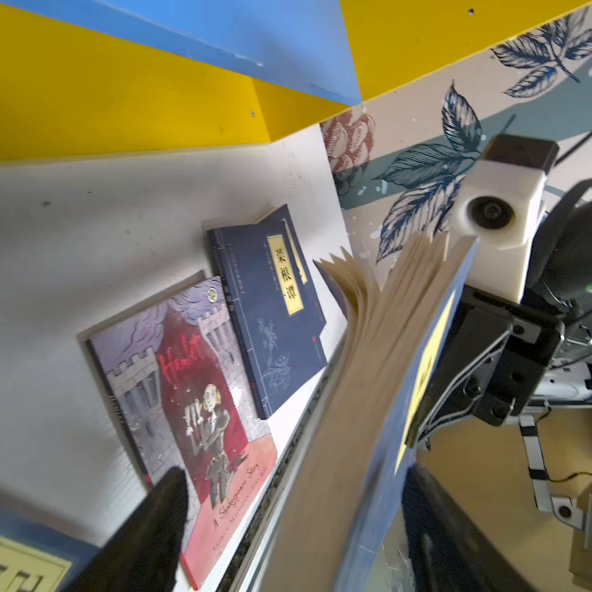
With only the camera's flash as light, would the counter navy book @ (272, 303) receive more flash light than the whole Hamlet book @ (166, 358)?

no

To get the counter navy book @ (272, 303) sharp after focusing on the whole Hamlet book @ (166, 358), would the focus have to move closer in?

no

In the camera's view, which way would the whole Hamlet book @ (166, 358) need to slide to line up with the counter navy book @ (272, 303): right or left?

right

Judged from the camera's view, is the sentence 'the whole Hamlet book @ (166, 358) is not on the gripper's left' false or true?

false

